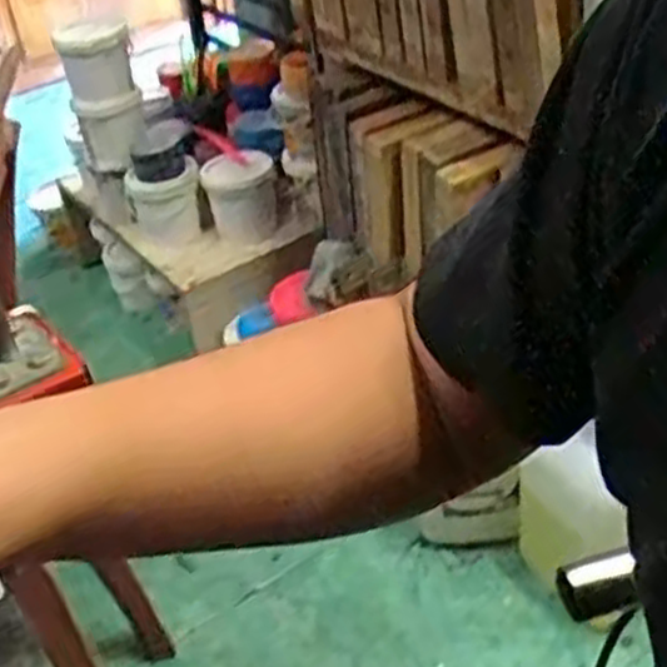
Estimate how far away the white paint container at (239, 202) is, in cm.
167.0
